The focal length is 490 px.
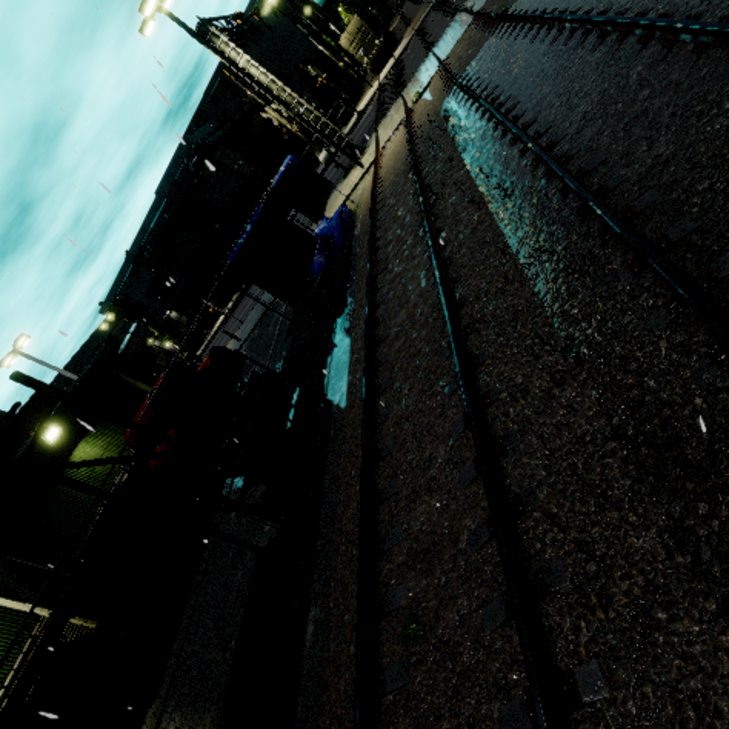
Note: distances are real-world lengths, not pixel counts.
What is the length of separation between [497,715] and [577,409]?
8.47ft

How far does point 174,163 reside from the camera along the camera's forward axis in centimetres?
4678

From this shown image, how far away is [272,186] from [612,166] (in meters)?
12.9

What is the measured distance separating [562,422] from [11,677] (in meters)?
13.5

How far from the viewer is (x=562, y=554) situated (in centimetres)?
374

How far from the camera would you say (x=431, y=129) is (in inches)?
609

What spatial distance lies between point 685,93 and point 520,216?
101 inches

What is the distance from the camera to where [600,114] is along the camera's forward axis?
6.71 metres

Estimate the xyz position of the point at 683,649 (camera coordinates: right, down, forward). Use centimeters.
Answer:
(193, 173, 277)

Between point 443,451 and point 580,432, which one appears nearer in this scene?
point 580,432

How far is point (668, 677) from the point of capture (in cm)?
275

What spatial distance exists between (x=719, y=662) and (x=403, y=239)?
1042cm

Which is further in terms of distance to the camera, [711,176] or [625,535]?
[711,176]

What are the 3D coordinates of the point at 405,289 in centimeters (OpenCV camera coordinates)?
(86, -151, 995)

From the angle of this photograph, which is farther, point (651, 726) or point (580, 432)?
point (580, 432)

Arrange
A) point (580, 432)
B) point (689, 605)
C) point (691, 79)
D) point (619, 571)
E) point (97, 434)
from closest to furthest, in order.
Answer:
point (689, 605) < point (619, 571) < point (580, 432) < point (691, 79) < point (97, 434)

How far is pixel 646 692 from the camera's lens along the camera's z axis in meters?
2.80

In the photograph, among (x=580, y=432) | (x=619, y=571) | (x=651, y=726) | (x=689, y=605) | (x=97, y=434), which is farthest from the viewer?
(x=97, y=434)

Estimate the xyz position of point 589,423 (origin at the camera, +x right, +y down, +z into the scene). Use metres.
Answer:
(2.05, 0.54, 4.27)

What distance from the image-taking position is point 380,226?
14384mm

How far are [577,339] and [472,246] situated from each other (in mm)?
3716

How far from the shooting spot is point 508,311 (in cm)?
630

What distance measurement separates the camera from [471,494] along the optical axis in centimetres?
505
